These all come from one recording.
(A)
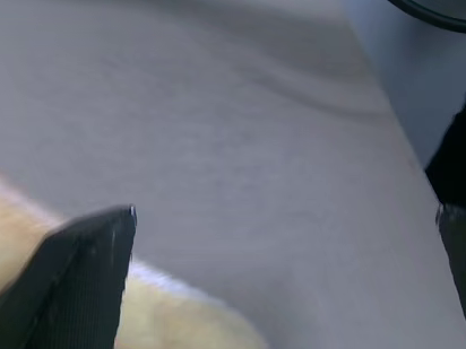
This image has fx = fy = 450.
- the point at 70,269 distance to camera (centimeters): 7.0
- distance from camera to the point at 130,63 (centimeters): 27.7
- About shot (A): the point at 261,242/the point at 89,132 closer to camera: point at 261,242
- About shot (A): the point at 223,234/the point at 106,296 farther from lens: point at 223,234
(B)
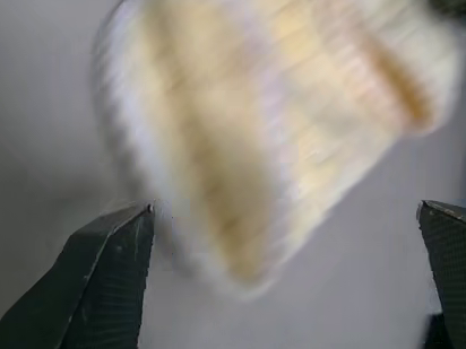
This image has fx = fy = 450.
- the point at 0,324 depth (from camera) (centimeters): 6.1
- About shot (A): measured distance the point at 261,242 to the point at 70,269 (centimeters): 12.7
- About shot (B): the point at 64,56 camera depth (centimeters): 13.9
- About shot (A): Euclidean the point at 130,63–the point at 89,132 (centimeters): 7.0
